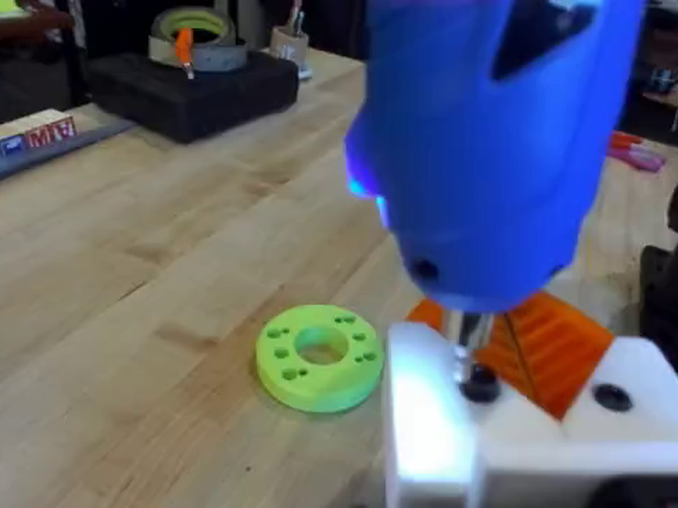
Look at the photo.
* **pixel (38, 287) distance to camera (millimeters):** 405
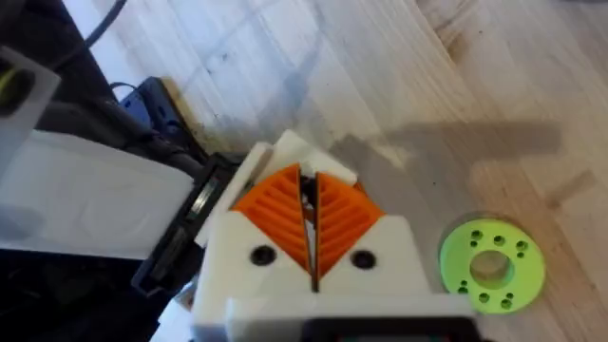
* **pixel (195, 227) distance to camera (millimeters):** 202
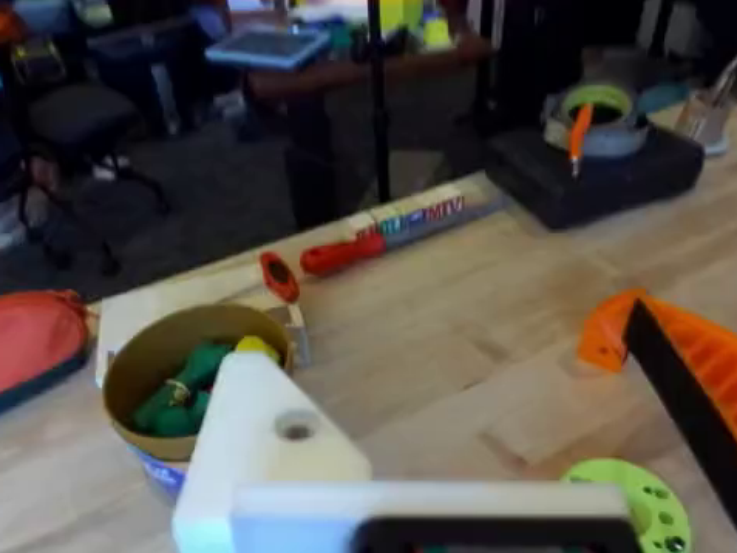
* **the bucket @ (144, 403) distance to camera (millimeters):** 441
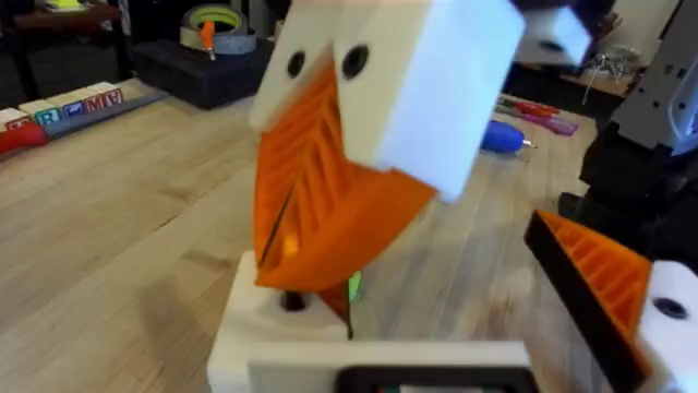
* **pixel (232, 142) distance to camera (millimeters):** 553
